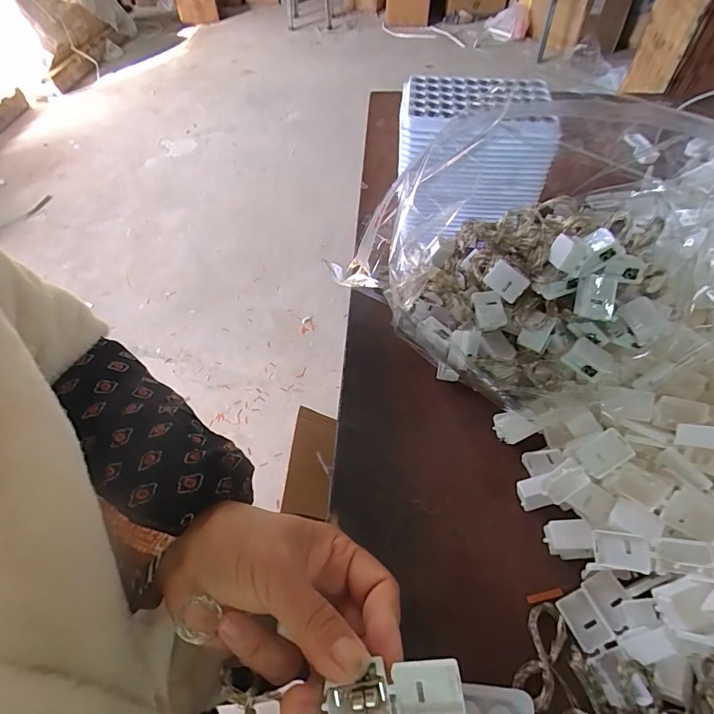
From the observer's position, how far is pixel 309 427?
846 mm

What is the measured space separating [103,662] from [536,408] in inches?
10.99

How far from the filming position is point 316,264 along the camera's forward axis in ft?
4.941

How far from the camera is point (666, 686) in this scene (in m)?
0.216

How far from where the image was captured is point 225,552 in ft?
0.668

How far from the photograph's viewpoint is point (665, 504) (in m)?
0.236

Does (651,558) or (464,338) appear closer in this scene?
(651,558)

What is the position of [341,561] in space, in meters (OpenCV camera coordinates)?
(-0.008, 0.108, 0.223)

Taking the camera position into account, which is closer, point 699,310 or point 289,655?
point 289,655

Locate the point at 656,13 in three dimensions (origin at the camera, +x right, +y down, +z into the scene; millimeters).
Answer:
(766, -879, 1081)

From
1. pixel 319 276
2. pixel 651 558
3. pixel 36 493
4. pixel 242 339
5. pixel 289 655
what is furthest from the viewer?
pixel 319 276

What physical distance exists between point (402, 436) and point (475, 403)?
2.53 inches

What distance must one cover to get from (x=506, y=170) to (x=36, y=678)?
425 mm

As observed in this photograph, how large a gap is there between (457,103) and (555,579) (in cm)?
36.7

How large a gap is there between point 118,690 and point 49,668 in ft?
0.141

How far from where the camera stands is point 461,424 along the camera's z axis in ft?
1.050

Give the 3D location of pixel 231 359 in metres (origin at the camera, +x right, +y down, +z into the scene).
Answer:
(-0.367, 0.008, 1.233)

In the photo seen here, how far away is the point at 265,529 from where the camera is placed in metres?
0.216

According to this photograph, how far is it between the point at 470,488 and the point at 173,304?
1323 millimetres

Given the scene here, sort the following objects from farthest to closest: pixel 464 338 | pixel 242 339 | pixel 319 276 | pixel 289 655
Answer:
pixel 319 276
pixel 242 339
pixel 464 338
pixel 289 655

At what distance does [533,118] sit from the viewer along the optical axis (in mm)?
341

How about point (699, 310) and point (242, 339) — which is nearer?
point (699, 310)

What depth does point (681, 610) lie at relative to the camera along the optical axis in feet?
0.679
